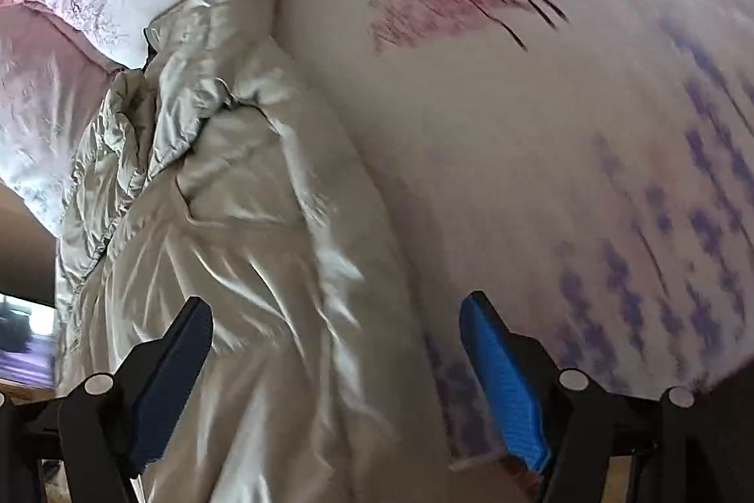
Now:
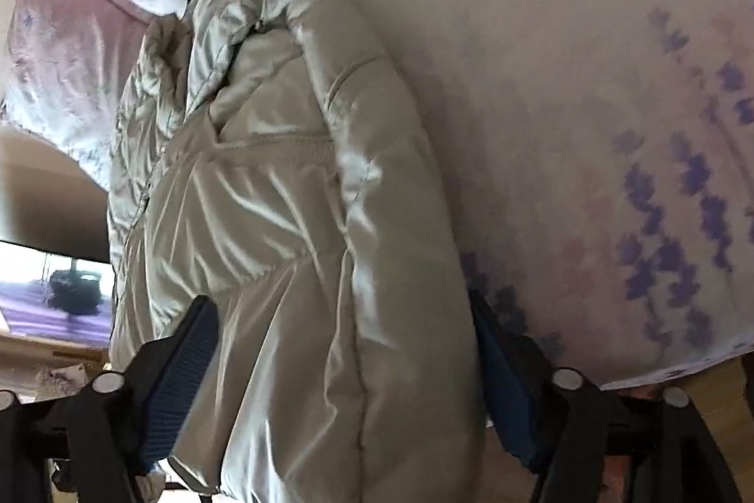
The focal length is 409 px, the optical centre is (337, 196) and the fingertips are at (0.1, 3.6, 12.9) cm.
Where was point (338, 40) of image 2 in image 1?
[316, 139]
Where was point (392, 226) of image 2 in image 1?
[370, 318]
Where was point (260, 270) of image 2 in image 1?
[238, 344]
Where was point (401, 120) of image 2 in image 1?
[374, 225]
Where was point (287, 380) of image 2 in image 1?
[279, 441]
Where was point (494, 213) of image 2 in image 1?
[449, 303]
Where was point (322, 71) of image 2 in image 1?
[303, 170]
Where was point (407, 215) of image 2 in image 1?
[382, 307]
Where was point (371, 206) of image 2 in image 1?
[353, 301]
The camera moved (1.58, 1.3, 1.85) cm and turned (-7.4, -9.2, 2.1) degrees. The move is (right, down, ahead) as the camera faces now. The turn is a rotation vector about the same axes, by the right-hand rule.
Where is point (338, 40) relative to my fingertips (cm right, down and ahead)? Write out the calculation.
Same point in image 1: (316, 139)
Lens distortion: too large to triangulate
Estimated depth ≈ 15.5 cm
Right of the camera ≈ 0.0 cm
Down from the camera ≈ -6.2 cm
Offset = (right, down, depth) - fingertips = (0.0, -6.2, 15.5) - (0.1, 3.6, 12.9) = (-0.1, -9.8, 2.6) cm
Would the fingertips close on that exact spot? no
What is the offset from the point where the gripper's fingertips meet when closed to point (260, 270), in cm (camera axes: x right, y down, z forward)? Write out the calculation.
Same point in image 1: (238, 344)
Lens distortion: too large to triangulate
Estimated depth ≈ 15.2 cm
Right of the camera = (x - centre x) × depth / focal length = (260 - 337) × 15.2 / 409 = -2.9 cm
Down from the camera = (y - centre y) × depth / focal length = (270 - 196) × 15.2 / 409 = 2.8 cm
Offset = (right, down, depth) - fingertips = (-2.9, 2.8, 15.2) - (0.1, 3.6, 12.9) = (-3.0, -0.8, 2.3) cm
Would the fingertips close on that exact spot? no
